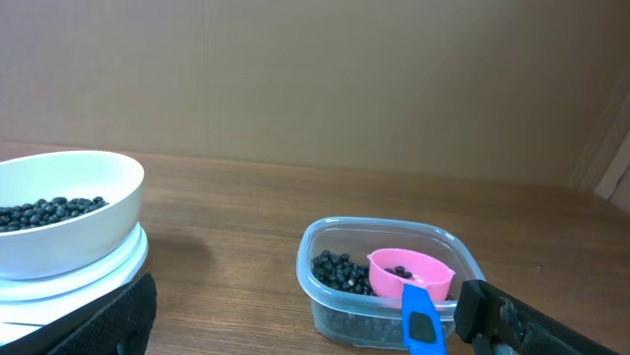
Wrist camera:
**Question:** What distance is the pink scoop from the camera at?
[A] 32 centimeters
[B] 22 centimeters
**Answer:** A

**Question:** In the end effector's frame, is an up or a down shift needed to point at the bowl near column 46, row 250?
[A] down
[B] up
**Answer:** A

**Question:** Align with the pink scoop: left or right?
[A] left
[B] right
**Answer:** B

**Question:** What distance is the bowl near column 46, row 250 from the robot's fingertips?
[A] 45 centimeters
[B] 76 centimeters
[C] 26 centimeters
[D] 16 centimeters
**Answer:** C

